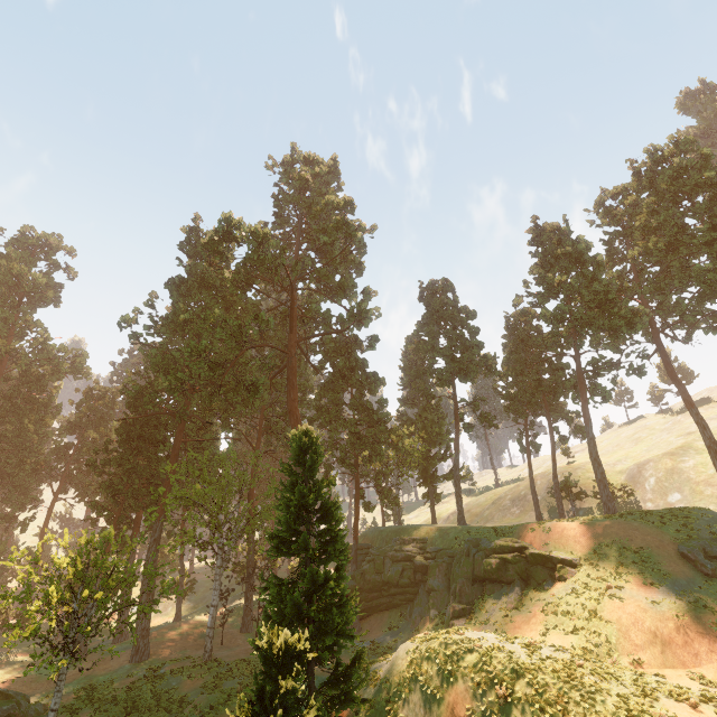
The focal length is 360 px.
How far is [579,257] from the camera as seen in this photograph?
35.1 metres

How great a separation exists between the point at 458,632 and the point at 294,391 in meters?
20.8

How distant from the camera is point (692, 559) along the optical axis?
71.4 ft

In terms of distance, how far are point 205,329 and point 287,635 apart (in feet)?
82.8

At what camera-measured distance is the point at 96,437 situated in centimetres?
4822

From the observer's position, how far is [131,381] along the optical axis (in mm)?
39094

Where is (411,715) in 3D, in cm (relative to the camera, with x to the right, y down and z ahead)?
(242, 1620, 1628)

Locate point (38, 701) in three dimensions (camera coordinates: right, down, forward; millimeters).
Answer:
(-21789, 23392, 24422)

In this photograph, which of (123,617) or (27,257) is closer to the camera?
(123,617)

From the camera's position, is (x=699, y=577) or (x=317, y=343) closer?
(x=699, y=577)

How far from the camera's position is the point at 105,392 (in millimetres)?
53156

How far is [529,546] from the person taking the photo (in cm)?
2755

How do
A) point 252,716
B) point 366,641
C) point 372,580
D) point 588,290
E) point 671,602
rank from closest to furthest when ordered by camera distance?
1. point 252,716
2. point 671,602
3. point 366,641
4. point 372,580
5. point 588,290

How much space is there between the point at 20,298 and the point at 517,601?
72.7 meters

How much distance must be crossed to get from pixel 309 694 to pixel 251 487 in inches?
928

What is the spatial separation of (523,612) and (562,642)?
3.73 m

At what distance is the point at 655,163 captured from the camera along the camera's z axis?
35688mm

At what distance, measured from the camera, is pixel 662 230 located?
35.3 meters

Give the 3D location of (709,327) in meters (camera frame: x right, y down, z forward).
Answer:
(34.26, -3.01, 34.97)

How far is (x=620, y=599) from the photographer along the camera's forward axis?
20.6m

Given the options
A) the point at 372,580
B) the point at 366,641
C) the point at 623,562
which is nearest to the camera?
the point at 623,562

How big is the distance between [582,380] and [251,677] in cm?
3683

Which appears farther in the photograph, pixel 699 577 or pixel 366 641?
pixel 366 641
